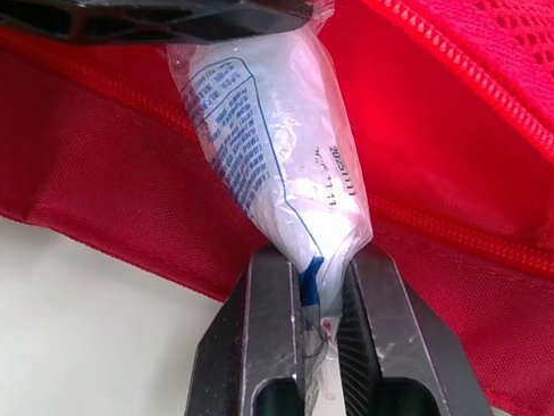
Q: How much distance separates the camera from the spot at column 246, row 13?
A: The depth is 2.8 inches.
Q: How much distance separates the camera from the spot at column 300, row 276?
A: The depth is 3.0 inches.
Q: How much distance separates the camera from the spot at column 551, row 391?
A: The depth is 4.2 inches.
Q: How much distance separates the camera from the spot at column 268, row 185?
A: The depth is 3.1 inches.
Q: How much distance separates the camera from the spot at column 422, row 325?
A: The depth is 2.6 inches.
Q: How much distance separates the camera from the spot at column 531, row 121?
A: The depth is 3.1 inches.
